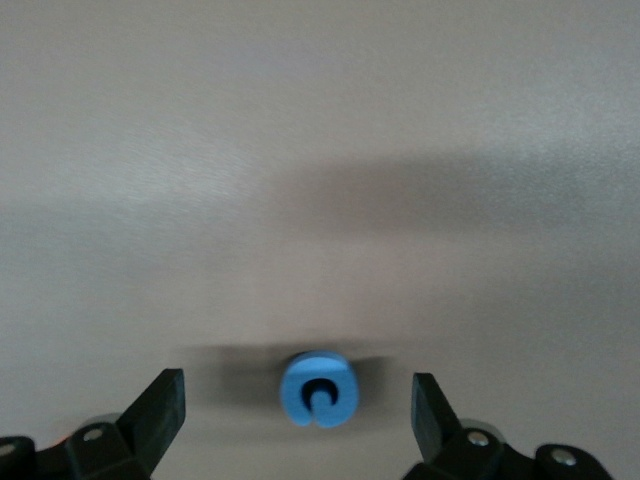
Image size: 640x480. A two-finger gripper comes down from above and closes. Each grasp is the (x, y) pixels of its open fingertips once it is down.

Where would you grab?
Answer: [[260, 378], [382, 392]]

